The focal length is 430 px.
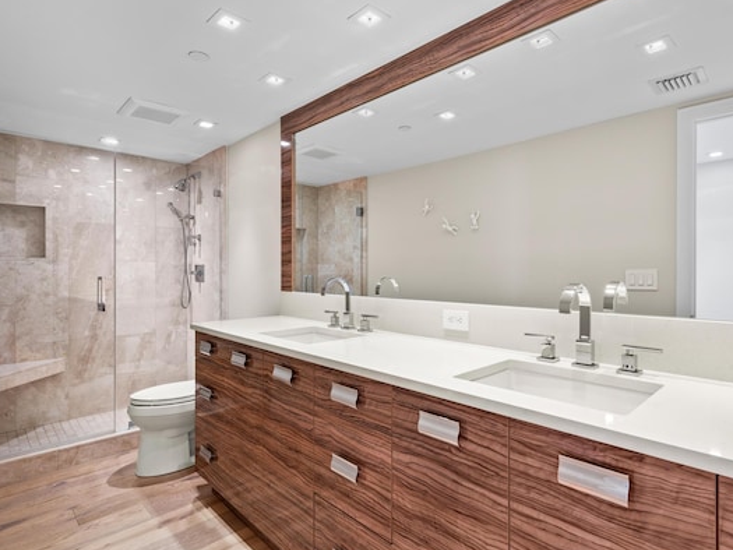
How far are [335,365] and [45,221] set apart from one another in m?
3.18

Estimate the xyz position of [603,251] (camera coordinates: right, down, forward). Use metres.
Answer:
(0.79, -0.08, 1.43)

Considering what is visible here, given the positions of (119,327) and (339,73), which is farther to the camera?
(119,327)

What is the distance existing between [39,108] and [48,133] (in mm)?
552

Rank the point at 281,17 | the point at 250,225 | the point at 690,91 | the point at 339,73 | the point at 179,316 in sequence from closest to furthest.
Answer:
1. the point at 690,91
2. the point at 281,17
3. the point at 339,73
4. the point at 250,225
5. the point at 179,316

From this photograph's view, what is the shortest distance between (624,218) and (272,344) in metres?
1.37

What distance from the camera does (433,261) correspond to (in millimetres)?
2026

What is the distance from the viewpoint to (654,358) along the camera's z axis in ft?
4.23

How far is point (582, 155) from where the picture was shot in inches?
58.8

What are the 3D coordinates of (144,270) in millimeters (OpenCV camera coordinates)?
(-1936, -42, 3863)

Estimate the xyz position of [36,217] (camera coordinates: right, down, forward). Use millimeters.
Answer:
(-2526, -444, 3428)

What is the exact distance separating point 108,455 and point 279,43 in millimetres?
2877

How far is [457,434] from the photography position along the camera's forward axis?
1.08 metres

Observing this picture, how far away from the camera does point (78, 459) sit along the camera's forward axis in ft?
9.59

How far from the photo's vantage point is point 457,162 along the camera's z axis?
6.26 ft

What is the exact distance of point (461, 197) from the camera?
1.89 m

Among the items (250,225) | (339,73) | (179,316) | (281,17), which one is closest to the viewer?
(281,17)

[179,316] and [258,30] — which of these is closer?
[258,30]

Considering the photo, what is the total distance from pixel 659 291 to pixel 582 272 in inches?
9.3

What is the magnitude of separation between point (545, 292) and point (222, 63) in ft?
6.11

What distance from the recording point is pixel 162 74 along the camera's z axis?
2.33 metres

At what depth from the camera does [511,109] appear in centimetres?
173
